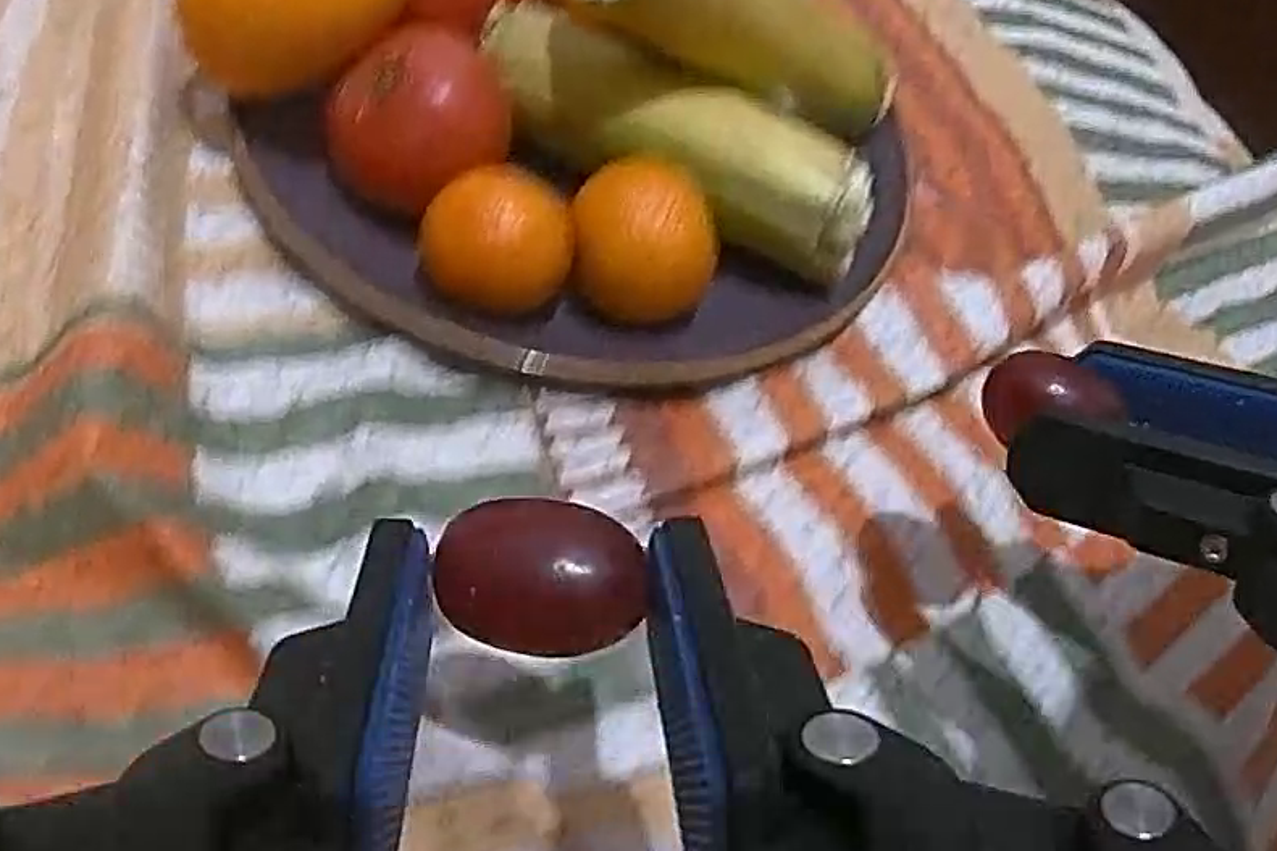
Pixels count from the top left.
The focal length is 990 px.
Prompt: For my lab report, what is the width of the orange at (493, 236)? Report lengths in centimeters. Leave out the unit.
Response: 3.4

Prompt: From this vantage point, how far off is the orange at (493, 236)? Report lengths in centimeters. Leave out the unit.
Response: 21.8

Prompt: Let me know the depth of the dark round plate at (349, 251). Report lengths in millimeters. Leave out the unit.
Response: 229

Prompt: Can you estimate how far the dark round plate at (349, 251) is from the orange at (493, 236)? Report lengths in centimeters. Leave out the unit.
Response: 3.6

